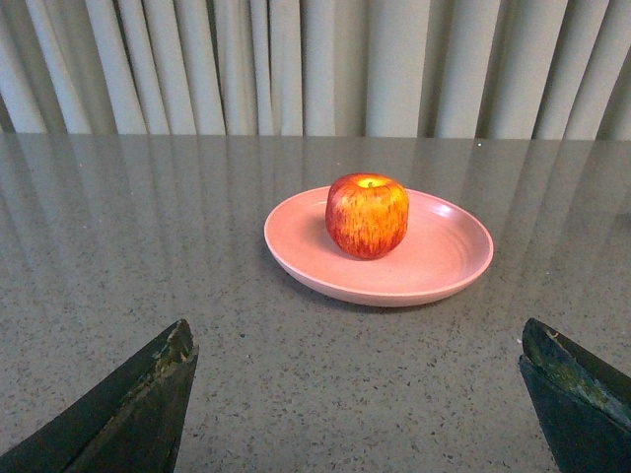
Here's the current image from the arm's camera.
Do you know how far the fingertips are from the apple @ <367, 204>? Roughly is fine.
21 cm

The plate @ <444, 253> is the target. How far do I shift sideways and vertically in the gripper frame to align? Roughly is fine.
11 cm to the right and 11 cm down

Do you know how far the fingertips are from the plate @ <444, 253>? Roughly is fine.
27 cm

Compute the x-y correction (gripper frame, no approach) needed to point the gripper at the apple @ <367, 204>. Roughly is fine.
3 cm to the right and 6 cm down

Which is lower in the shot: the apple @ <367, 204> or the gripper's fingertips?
the gripper's fingertips

